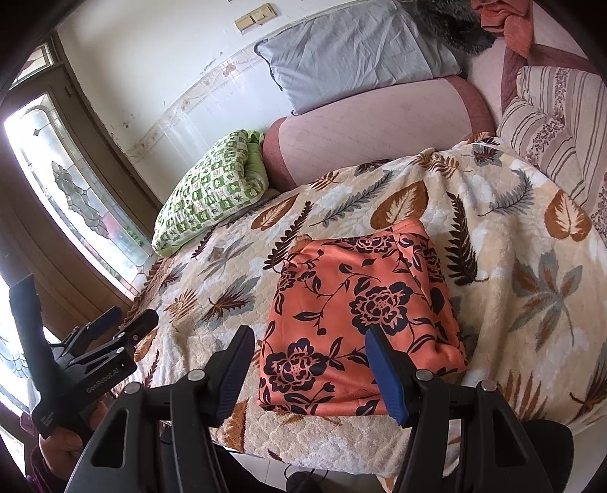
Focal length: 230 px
green pillow (x, y):
x=213, y=197
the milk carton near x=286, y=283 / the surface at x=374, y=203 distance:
milk carton not found
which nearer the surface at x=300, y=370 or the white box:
white box not visible
